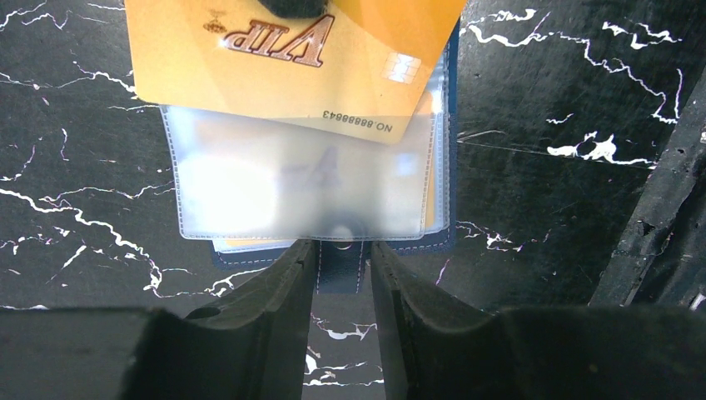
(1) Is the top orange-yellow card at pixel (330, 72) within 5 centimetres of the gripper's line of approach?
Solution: No
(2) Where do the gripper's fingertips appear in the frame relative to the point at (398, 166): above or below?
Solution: Below
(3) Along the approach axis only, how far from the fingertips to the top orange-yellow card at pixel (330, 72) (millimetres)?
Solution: 17 millimetres
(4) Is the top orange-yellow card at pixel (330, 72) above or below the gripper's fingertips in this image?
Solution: Above
